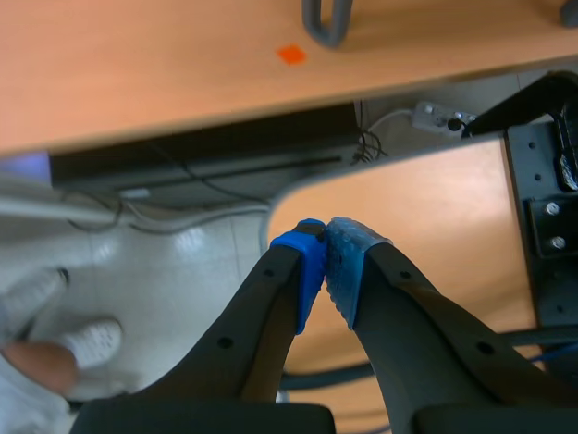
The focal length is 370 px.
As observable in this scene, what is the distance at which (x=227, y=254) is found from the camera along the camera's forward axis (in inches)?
43.66

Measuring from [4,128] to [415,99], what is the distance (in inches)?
40.74

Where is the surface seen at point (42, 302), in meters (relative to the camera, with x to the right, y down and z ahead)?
(-0.747, 0.258, 1.094)

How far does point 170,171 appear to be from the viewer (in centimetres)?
56.3

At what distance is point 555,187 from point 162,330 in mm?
1075

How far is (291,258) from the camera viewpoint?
3.98 inches

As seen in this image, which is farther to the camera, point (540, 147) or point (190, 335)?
point (190, 335)

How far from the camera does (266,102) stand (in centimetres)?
37.6

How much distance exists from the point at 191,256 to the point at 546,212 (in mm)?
963

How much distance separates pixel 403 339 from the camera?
83 mm

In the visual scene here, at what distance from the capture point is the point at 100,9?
0.39 meters

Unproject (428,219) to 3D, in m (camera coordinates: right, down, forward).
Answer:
(0.133, 0.003, 0.343)

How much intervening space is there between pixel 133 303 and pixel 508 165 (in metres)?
1.09

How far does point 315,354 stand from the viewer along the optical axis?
341 millimetres

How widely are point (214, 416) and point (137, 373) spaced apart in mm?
1249

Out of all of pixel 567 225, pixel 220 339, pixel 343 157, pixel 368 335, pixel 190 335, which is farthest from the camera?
pixel 190 335

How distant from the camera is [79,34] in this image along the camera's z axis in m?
0.39

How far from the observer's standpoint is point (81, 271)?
3.761 feet

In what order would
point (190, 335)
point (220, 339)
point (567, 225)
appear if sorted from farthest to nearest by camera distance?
point (190, 335) → point (567, 225) → point (220, 339)

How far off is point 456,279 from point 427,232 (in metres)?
0.05

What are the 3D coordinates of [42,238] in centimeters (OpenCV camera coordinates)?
(-79.0, 6.8, 116.2)

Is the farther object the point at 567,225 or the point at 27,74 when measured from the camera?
the point at 27,74

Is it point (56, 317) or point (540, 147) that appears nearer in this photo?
point (540, 147)
